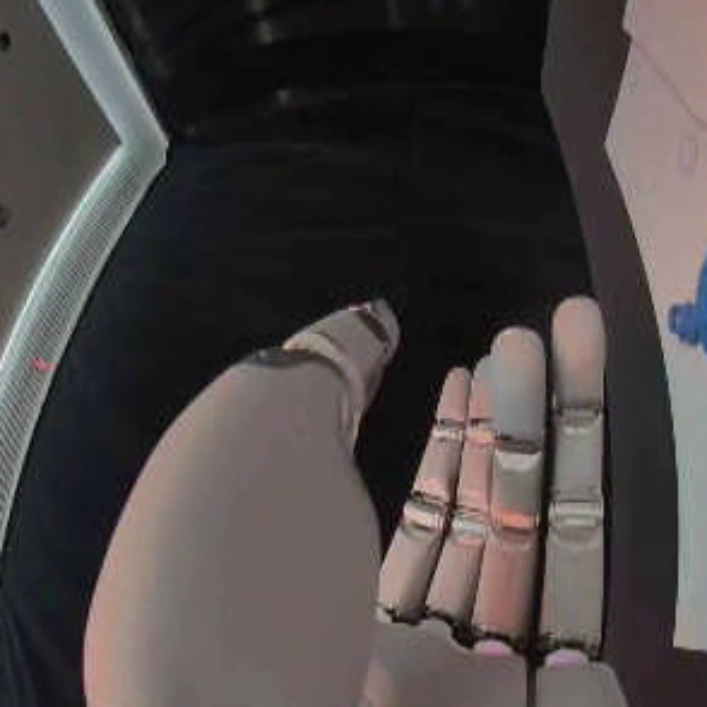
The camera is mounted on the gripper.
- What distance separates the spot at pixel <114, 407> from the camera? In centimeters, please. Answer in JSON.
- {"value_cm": 70.9}
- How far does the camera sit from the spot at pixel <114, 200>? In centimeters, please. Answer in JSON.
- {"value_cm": 111.3}
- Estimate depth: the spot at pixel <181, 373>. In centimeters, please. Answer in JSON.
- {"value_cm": 66.9}
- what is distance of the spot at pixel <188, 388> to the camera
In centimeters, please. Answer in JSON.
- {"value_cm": 65.2}
